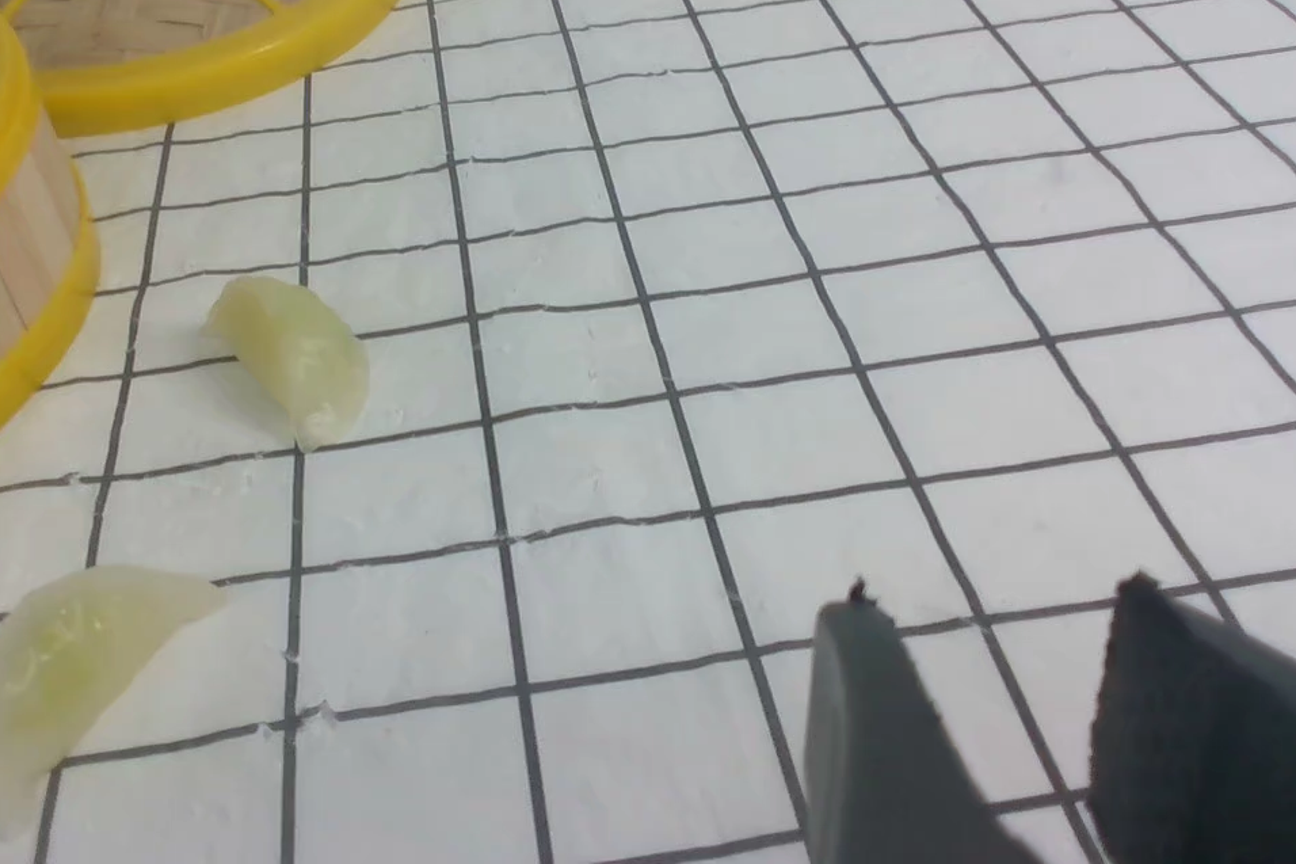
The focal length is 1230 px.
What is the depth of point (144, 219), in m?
0.396
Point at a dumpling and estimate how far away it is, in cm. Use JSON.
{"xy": [95, 621], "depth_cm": 25.6}
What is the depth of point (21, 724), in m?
0.245
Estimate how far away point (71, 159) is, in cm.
38.6
